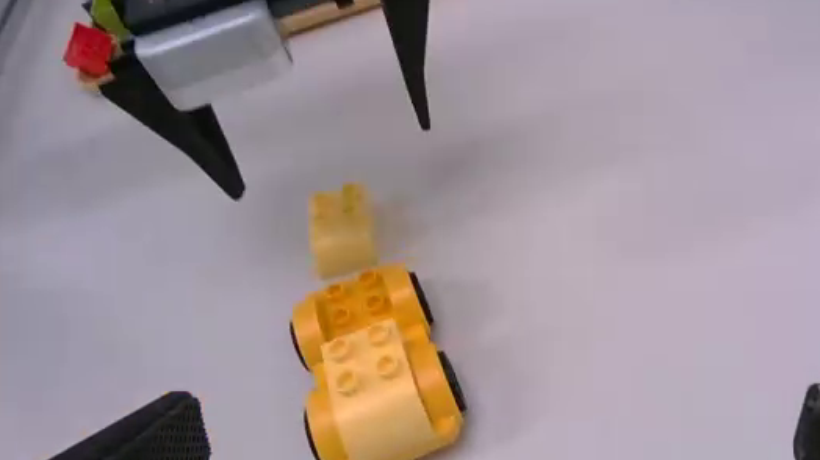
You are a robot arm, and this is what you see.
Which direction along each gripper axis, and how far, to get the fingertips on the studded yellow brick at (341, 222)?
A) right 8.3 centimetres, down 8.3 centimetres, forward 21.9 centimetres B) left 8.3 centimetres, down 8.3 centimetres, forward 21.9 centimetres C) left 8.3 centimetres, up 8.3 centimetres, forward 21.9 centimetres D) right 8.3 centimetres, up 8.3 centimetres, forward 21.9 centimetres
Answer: B)
